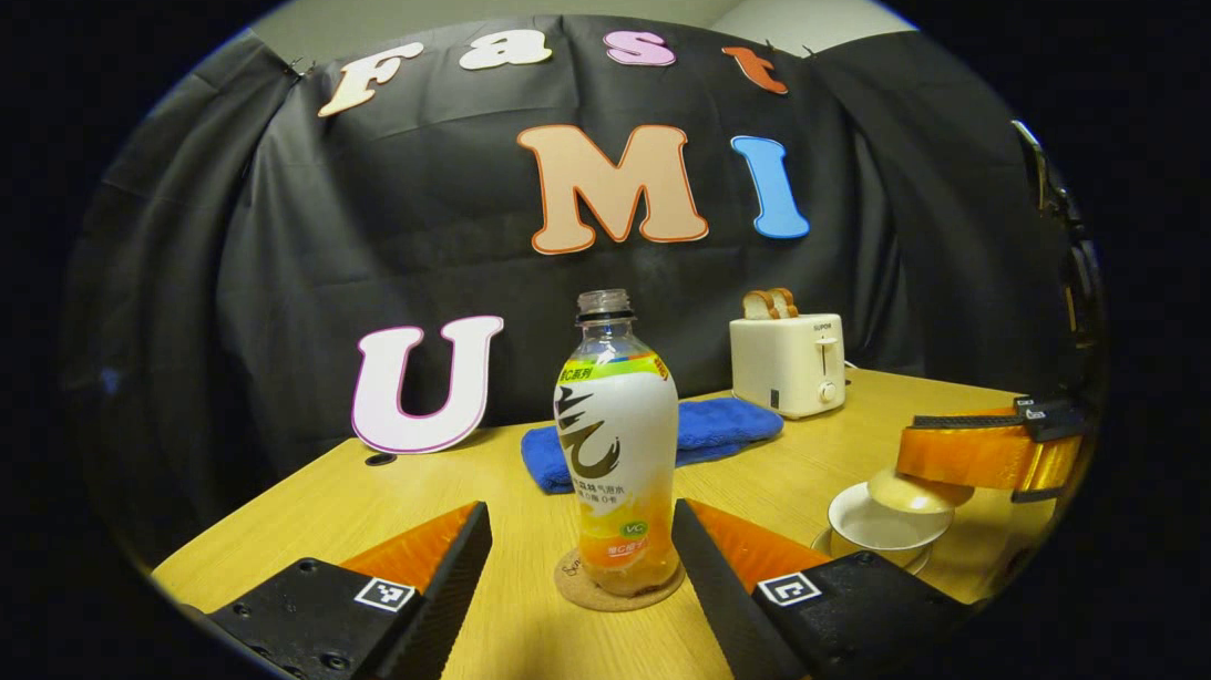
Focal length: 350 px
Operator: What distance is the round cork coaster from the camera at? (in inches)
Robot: about 7.4 in
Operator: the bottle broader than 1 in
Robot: yes
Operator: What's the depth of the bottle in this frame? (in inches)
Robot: about 5.8 in
